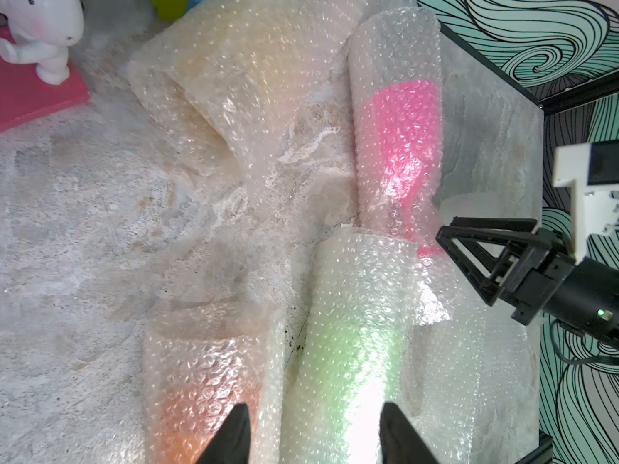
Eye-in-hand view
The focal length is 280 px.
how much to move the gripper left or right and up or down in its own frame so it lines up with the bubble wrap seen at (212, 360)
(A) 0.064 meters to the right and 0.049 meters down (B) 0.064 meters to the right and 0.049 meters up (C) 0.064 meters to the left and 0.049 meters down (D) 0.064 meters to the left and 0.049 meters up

(C) 0.064 meters to the left and 0.049 meters down

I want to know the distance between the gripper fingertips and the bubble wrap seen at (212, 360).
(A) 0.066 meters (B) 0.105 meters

(B) 0.105 meters

